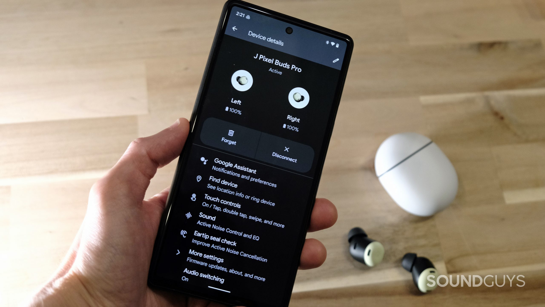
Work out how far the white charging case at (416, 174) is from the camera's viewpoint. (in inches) I'd say 12.4 in.
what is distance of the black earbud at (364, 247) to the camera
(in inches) Estimated at 12.2 in.
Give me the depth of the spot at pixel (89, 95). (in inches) It's 13.6 in away.
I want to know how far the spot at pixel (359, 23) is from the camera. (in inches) It's about 14.7 in away.
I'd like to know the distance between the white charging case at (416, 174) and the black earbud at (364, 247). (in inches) Best guess: 2.3 in.
